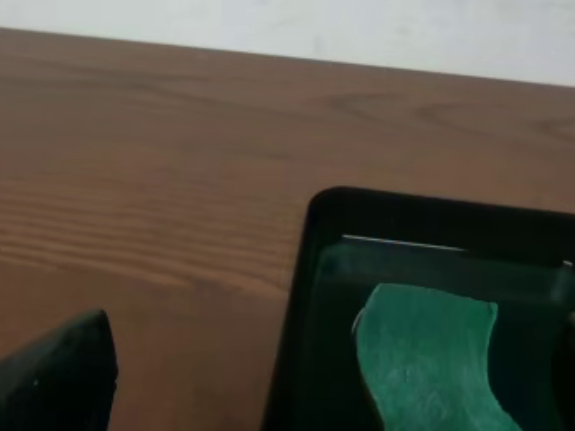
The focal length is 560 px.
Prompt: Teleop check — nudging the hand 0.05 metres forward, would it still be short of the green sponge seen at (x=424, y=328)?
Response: yes

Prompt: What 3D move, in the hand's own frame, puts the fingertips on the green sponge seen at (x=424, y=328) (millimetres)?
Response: right 44 millimetres / down 127 millimetres / forward 132 millimetres

